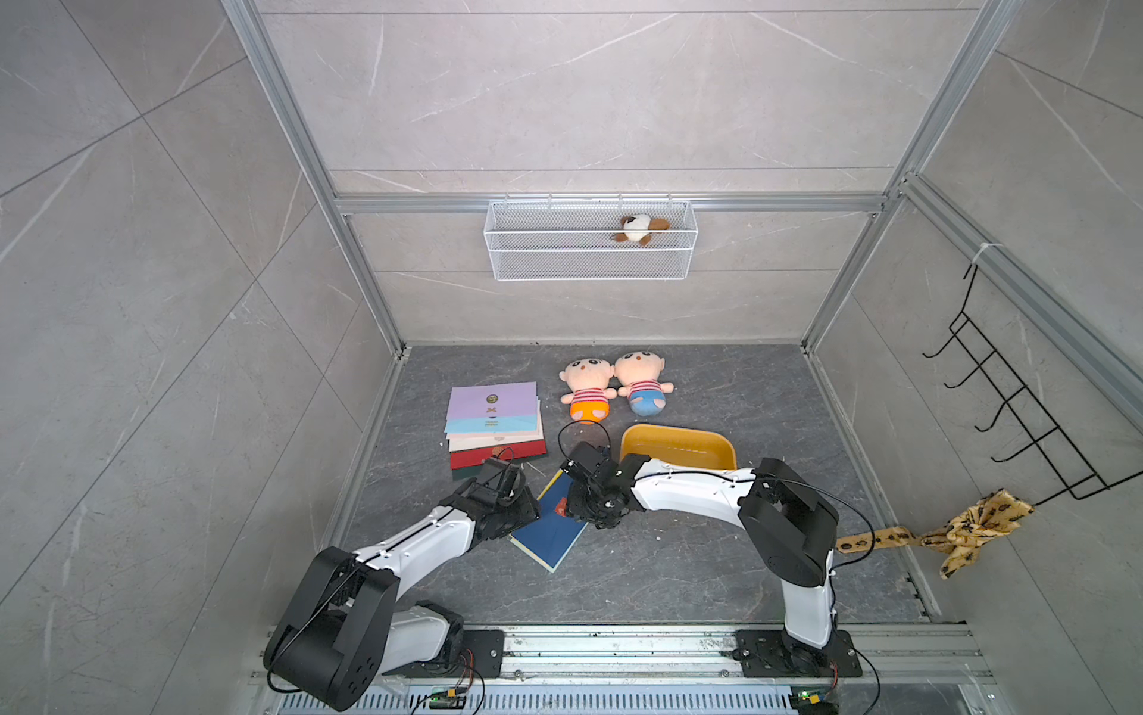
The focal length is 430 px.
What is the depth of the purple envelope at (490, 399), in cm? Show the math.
Real span: about 22.5 cm
Edges: (446, 402), (535, 396)
Span in pixels = sqrt((535 - 446)^2 + (402 - 396)^2) = 89 px
Depth = focal length * real span / span in pixels = 430 * 22.5 / 89 = 108.7 cm
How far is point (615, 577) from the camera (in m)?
0.835
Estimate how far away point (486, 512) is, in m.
0.649
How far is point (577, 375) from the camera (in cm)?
106.2
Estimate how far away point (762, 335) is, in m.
1.258
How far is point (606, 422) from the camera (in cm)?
106.1
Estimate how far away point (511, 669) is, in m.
0.740
